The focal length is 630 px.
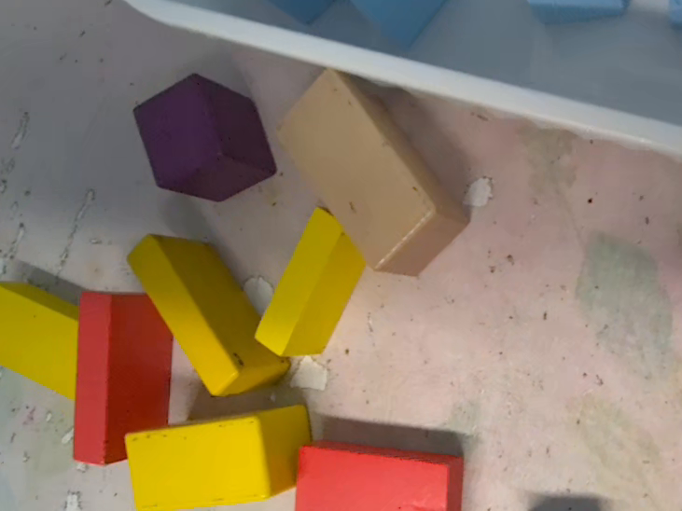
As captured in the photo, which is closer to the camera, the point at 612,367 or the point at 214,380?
the point at 612,367

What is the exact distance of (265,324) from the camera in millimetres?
244

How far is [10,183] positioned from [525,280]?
0.236 m

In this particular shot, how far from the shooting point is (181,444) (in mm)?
254

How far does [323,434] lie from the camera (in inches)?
10.14

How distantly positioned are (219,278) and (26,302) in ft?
0.285

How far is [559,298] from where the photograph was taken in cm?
21.1

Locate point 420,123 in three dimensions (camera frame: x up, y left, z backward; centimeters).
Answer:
(4.5, -3.1, -24.4)

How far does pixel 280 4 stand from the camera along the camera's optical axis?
0.256 m

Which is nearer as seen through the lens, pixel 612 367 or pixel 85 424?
pixel 612 367

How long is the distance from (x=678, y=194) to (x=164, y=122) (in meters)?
0.181

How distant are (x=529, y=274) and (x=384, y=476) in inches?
3.35

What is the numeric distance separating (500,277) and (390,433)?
0.070 m

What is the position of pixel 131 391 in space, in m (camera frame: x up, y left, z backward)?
(-0.051, 0.075, -0.279)

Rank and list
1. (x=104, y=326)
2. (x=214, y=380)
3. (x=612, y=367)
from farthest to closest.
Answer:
(x=104, y=326) > (x=214, y=380) > (x=612, y=367)

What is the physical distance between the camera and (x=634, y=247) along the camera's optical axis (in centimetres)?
19.9

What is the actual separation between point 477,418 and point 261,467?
7.6 centimetres

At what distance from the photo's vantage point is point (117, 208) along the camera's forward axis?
31.6cm

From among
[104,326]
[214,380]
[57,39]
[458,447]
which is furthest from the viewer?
[57,39]

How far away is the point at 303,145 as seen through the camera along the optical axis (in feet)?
0.766

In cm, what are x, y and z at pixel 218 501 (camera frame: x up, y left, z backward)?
(-8.3, 4.1, -24.6)

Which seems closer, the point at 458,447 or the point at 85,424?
the point at 458,447

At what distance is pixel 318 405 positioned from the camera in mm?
259
